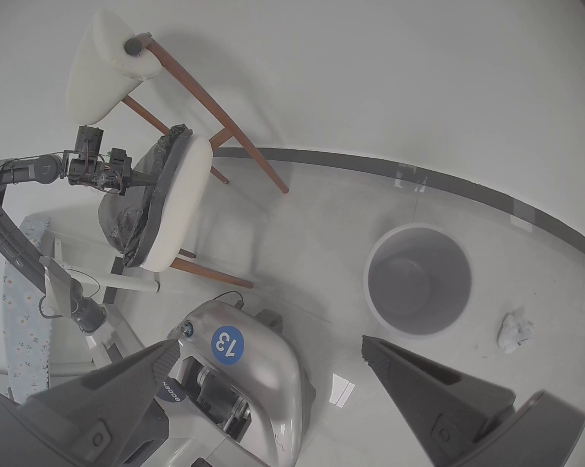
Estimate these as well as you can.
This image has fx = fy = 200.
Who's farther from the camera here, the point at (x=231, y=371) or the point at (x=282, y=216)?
It would be the point at (x=282, y=216).
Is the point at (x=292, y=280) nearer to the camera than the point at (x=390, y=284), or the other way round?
The point at (x=390, y=284) is the nearer one.
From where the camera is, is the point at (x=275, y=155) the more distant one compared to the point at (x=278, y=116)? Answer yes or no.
yes
